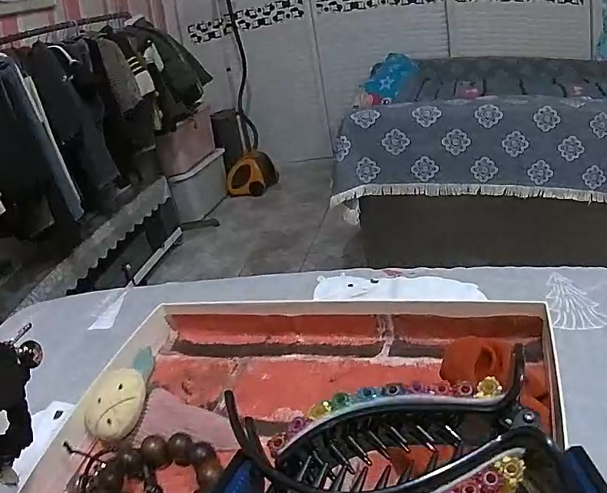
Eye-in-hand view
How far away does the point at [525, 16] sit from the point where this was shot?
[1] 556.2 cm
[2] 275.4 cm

2

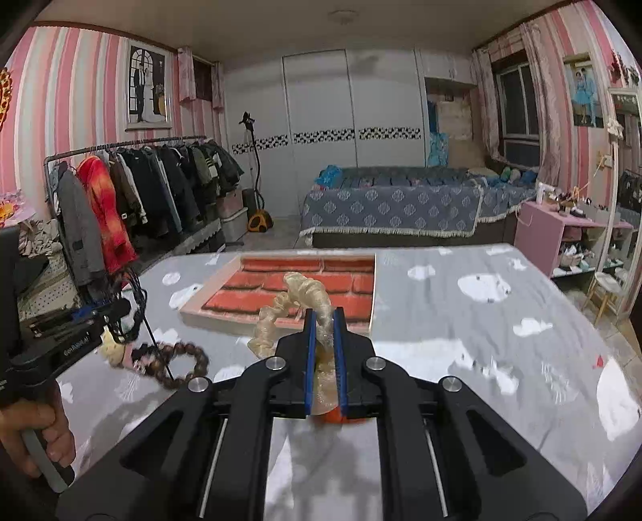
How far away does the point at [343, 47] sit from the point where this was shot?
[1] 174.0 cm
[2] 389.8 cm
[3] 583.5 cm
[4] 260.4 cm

4

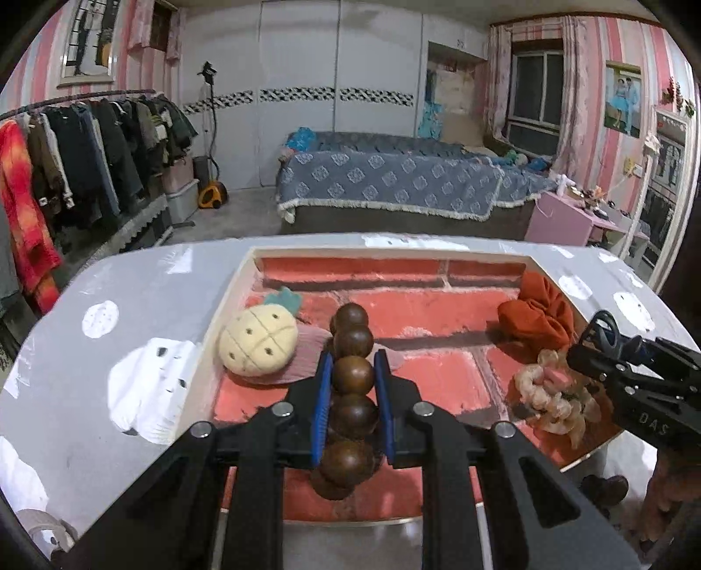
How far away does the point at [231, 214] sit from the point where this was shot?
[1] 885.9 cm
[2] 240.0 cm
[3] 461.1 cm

2

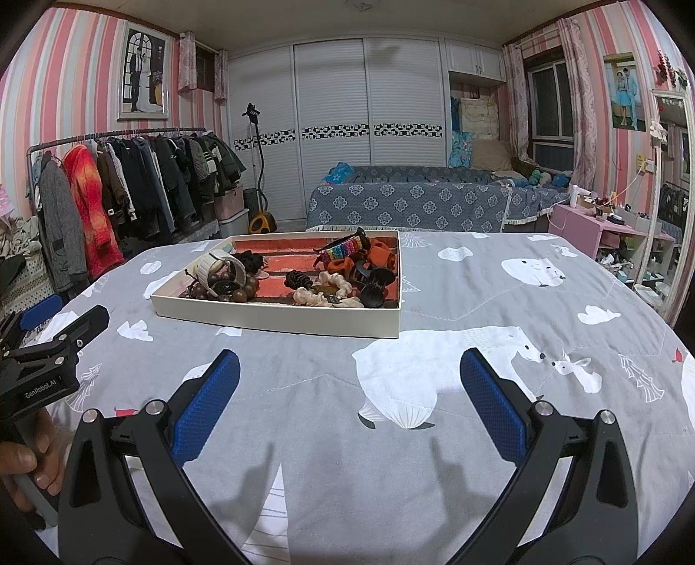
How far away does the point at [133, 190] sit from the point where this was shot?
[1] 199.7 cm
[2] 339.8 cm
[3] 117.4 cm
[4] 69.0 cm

3

